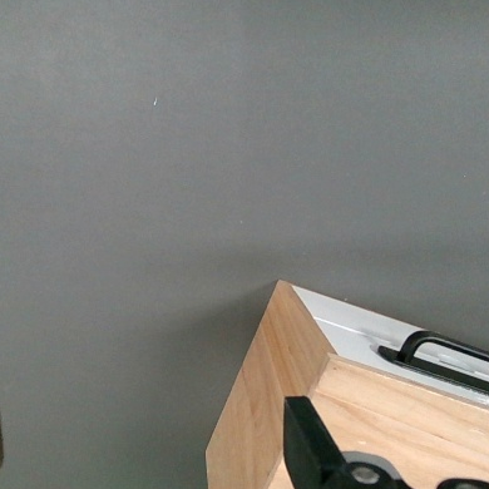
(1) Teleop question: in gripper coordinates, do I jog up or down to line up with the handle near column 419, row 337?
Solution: Down
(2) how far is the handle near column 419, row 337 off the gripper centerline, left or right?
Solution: Right 23.3 centimeters
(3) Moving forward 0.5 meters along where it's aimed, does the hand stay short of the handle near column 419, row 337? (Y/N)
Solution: N
